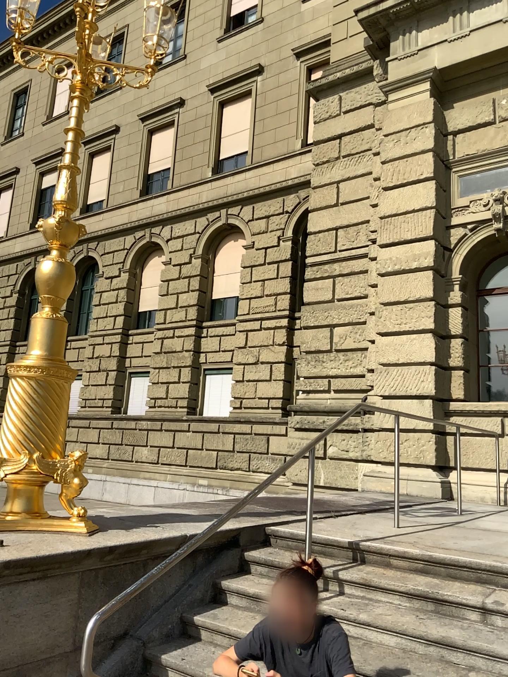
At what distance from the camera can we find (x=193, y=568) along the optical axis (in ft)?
12.5

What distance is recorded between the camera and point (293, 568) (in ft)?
7.46

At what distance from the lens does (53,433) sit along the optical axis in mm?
3479

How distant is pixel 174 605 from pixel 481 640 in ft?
5.79

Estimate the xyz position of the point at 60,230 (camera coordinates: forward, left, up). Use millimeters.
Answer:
(3672, 1251, 659)

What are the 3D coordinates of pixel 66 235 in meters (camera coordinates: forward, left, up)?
(3.66, 1.21, 0.62)

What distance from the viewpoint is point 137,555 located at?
3.44m

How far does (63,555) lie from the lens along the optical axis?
2945mm

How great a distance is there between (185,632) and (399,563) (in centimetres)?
144

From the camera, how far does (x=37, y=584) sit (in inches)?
112

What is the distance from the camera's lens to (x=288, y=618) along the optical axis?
229 cm

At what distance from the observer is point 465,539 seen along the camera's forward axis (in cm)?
410

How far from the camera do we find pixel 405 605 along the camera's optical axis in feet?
10.6

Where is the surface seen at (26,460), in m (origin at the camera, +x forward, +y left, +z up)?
(3.35, 1.35, -0.77)
